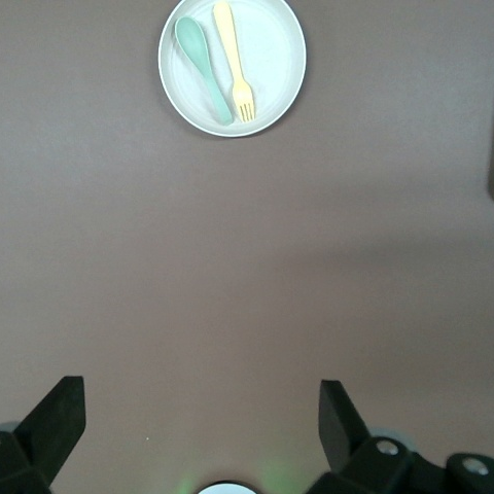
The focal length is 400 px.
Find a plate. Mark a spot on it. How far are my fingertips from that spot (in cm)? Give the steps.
Where the fingertips would meet: at (202, 402), depth ≈ 16.4 cm
Plate: at (278, 55), depth ≈ 55.2 cm
Ahead = object depth - fingertip depth = 55.2 - 16.4 = 38.8 cm
Right of the fingertips ≈ 8.1 cm
Down from the fingertips ≈ -33.5 cm
Distance = √(ahead² + right² + down²) = √(38.8² + 8.1² + (-33.5)²) = 51.9 cm
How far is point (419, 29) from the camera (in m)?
0.54
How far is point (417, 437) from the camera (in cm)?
66.8
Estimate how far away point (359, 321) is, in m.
0.63
